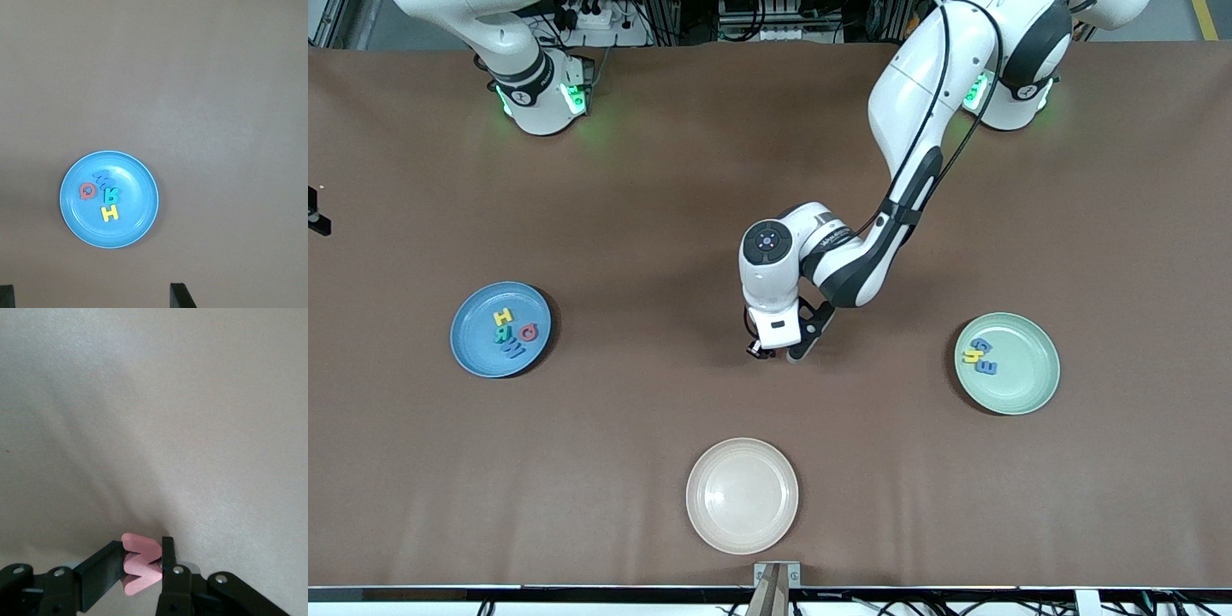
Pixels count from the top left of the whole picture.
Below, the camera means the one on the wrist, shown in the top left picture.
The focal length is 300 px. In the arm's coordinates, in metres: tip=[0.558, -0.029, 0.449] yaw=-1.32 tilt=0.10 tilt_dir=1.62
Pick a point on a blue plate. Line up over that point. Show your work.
Blue plate: at (135, 224)
Going straight down, the gripper lands at: (125, 190)
Offset right in the image ≈ 0.019 m
Offset up in the image ≈ -0.070 m
Image right, in the arm's axes = (cos(yaw), sin(yaw)) = (cos(-1.32), sin(-1.32)) = (0.248, -0.969)
Image up, in the arm's axes = (-sin(yaw), cos(yaw)) = (0.969, 0.248)
Move = offset right × image right + offset up × image up = 0.019 × (0.248, -0.969) + (-0.070) × (0.969, 0.248) = (-0.063, -0.036) m
Target = tip + move = (0.558, -0.029) + (-0.063, -0.036) = (0.495, -0.065) m
Distance to move = √((-0.063)² + (-0.036)²) = 0.073 m
Lined up already (within 0.02 m)? 0.073 ≥ 0.02, so no
